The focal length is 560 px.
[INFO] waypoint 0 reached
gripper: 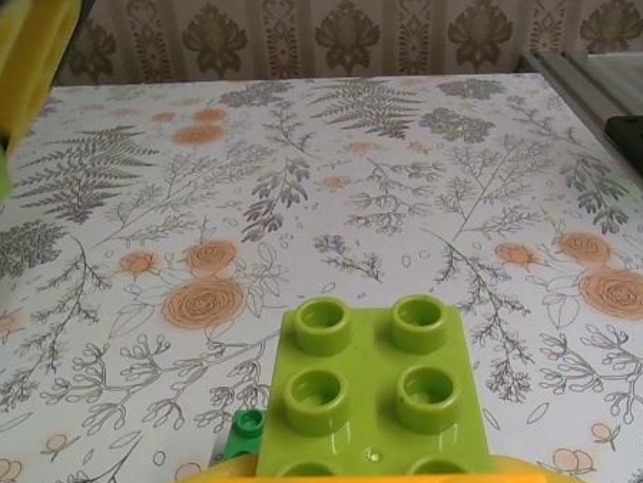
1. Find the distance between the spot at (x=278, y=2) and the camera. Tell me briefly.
Somewhere near 59.0 centimetres.
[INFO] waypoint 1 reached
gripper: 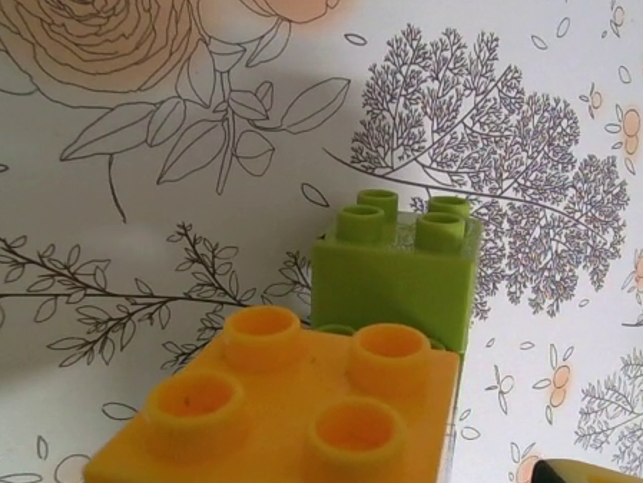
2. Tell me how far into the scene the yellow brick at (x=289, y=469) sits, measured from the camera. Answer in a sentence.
The depth is 5.2 centimetres.
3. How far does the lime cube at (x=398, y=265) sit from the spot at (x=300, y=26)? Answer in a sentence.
My estimate is 6.0 centimetres.
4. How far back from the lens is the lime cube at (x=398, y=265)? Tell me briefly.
Depth: 9.9 centimetres.
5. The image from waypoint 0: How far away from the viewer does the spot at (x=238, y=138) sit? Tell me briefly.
Depth: 44.5 centimetres.
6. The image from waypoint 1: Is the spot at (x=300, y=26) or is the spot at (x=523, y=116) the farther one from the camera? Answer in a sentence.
That's the spot at (x=523, y=116).
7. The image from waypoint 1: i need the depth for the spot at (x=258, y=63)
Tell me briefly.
12.2 centimetres.
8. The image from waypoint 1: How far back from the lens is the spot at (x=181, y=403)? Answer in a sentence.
It's 5.8 centimetres away.
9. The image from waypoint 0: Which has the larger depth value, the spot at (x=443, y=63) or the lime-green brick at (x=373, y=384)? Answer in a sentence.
The spot at (x=443, y=63) sits farther back.
